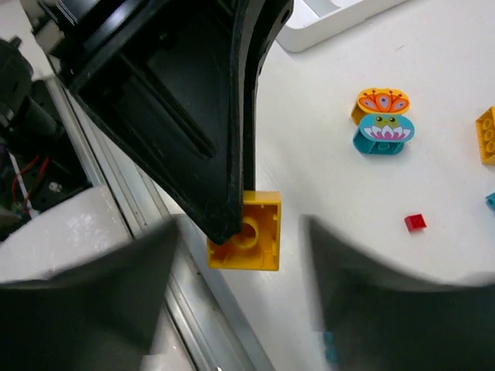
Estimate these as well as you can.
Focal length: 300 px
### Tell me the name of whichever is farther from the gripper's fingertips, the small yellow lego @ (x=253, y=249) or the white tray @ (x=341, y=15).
white tray

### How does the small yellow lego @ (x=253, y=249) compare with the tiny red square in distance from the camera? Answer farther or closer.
closer

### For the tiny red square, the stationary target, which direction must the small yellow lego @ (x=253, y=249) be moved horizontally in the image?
right

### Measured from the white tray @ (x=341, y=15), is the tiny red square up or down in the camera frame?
down

